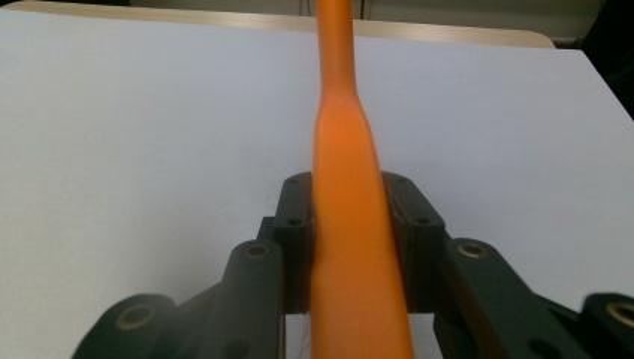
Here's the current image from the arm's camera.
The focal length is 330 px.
<question>Work out how far pixel column 438, row 50 is from the camera's viewpoint. A rough figure will do.</question>
<answer>310 mm</answer>
<question>checking depth order, pixel column 139, row 211 or pixel column 36, row 41 nearer the camera?</question>
<answer>pixel column 139, row 211</answer>
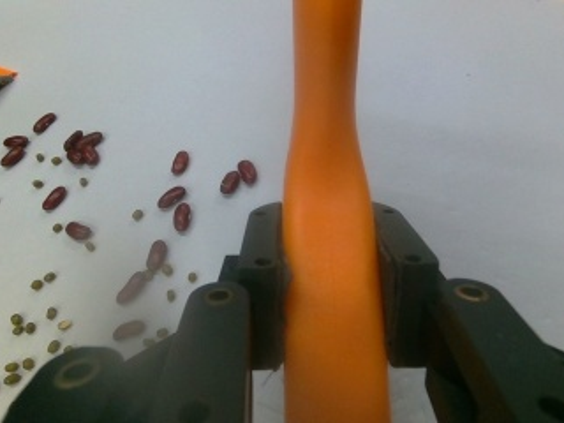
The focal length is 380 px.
<question>Work out how far pixel column 210, row 152 is from the camera's viewpoint. A rough figure will do.</question>
<answer>223 mm</answer>
<question>checking depth order, pixel column 268, row 325 or pixel column 192, row 106 nearer the camera?</question>
<answer>pixel column 268, row 325</answer>
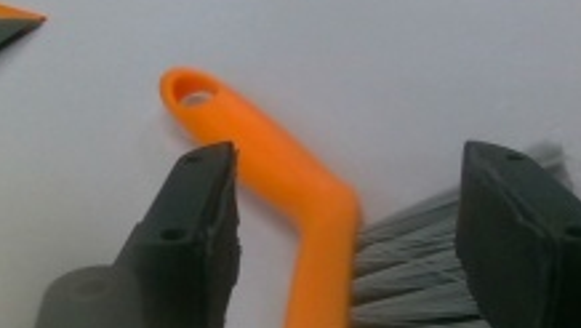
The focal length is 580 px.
<question>Work out how far pixel column 38, row 100 is from the camera's viewpoint. A rough figure will do.</question>
<answer>272 mm</answer>
<question>checking depth order, pixel column 70, row 6 or pixel column 187, row 190 nearer the camera?</question>
<answer>pixel column 187, row 190</answer>
